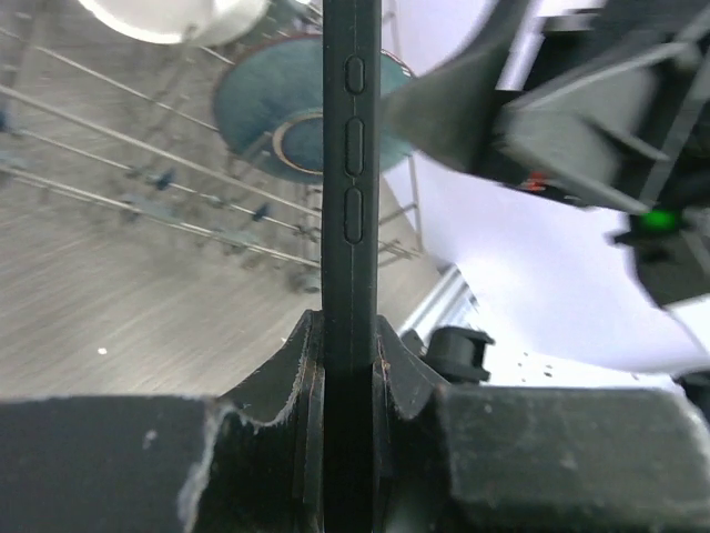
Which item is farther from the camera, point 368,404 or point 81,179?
point 81,179

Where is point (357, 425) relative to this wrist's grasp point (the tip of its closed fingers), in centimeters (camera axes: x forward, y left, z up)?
(-5.2, -0.4, -1.7)

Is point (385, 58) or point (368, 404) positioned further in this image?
point (385, 58)

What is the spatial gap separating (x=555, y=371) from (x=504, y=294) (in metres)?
0.34

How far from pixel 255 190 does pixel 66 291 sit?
23.1cm

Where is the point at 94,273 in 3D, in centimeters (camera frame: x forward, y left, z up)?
(37.5, 22.7, -0.4)

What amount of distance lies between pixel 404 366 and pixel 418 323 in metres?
0.59

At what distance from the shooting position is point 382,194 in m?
0.72

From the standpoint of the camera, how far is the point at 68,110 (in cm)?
40.6

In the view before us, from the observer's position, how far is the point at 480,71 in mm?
214

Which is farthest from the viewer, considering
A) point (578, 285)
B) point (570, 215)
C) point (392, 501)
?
point (578, 285)

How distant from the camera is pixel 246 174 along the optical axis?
52.7cm

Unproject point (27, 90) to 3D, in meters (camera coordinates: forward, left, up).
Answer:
(0.386, 0.295, 0.160)

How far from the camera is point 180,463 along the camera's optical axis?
31mm

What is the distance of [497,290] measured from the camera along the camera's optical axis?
791 millimetres

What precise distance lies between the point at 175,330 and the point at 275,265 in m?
0.14

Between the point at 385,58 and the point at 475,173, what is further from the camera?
the point at 385,58

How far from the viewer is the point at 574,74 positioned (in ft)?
0.50

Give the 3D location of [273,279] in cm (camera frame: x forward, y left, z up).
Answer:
(50.8, 9.6, -1.2)

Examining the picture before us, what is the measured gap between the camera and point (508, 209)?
700 mm

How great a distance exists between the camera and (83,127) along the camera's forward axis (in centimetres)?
41.1

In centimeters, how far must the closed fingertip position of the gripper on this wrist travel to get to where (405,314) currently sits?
52.1

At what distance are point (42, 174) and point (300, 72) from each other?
23.9 centimetres

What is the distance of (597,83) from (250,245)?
0.31 m

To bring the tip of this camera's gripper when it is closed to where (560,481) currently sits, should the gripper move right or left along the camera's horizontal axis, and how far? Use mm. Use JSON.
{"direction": "right", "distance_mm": 18}

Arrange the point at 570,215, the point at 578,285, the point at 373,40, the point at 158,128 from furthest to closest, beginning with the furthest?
the point at 578,285 → the point at 570,215 → the point at 158,128 → the point at 373,40

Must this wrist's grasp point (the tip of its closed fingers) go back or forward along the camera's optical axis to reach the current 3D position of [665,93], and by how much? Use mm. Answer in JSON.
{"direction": "forward", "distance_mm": 22}
